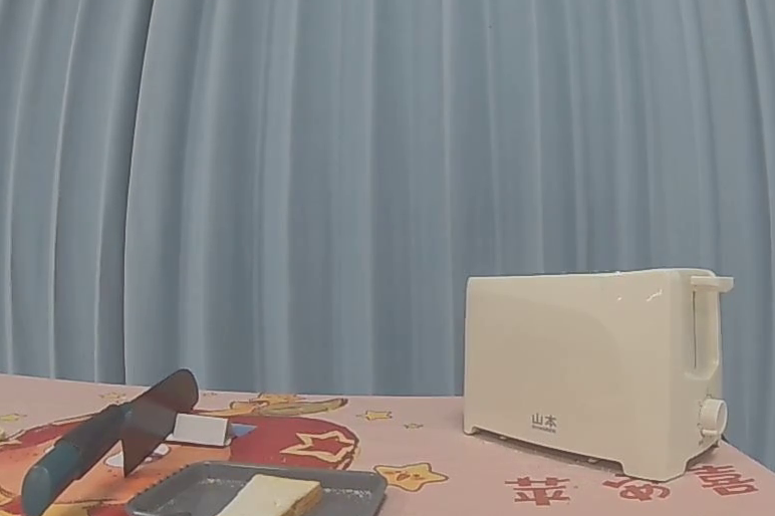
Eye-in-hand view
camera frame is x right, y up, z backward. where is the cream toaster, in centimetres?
[12.0, -7.6, -39.8]
